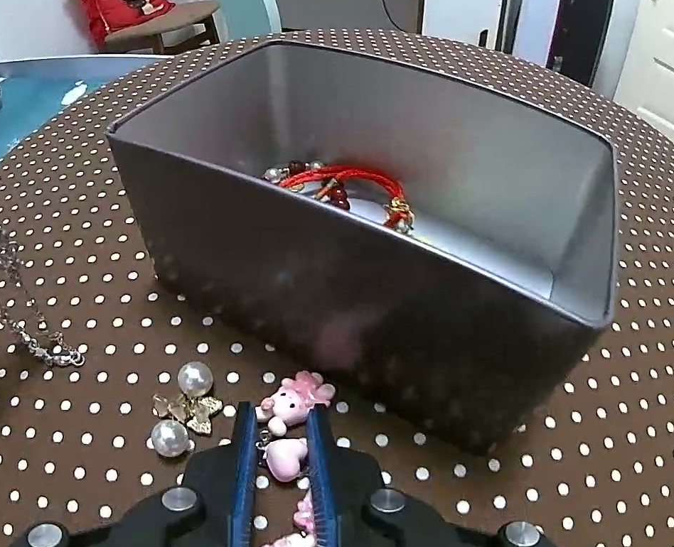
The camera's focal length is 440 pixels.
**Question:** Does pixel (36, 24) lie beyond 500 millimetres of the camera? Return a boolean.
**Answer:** true

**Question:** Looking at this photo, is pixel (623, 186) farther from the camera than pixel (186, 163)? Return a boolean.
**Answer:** true

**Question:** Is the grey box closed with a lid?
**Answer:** No, it's open.

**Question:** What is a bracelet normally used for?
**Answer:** It is worn around the wrist as decoration.

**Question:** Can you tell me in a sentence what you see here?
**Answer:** My gripper is over a brown table with white dots, next to a pink beaded trinket, with a grey metal box holding a red bracelet behind it and other jewellery nearby.

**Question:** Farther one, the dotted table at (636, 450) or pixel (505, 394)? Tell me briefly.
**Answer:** Farther: the dotted table at (636, 450)

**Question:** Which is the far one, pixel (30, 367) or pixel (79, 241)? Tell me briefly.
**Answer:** Pixel (79, 241), by depth.

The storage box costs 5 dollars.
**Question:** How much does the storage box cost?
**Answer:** The storage box costs 5 dollars.

